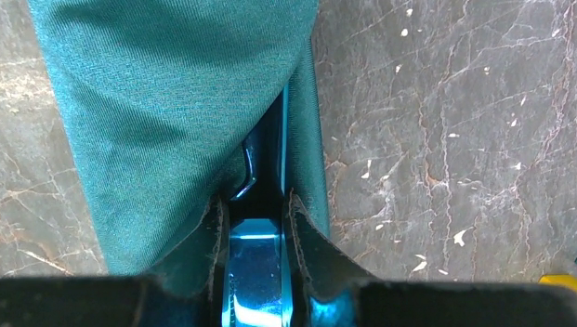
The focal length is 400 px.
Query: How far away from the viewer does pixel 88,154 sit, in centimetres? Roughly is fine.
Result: 13 cm
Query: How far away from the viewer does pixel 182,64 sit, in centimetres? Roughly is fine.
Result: 11 cm
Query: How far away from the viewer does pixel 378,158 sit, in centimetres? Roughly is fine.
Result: 18 cm
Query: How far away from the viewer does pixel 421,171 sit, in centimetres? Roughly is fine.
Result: 19 cm
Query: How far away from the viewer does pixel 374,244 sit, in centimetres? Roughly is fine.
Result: 20 cm
